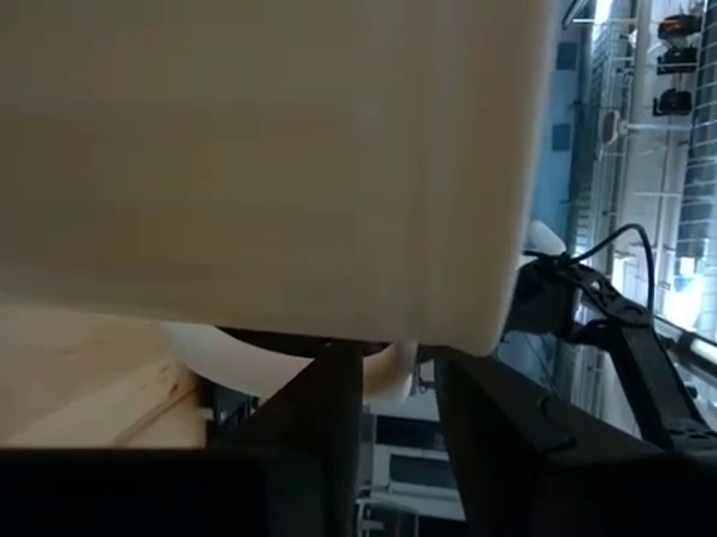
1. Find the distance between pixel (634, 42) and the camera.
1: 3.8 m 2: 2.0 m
1: 3.8 m
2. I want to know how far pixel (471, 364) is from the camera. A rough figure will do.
0.1 m
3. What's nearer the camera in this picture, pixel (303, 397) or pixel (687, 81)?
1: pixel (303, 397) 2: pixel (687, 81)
1: pixel (303, 397)
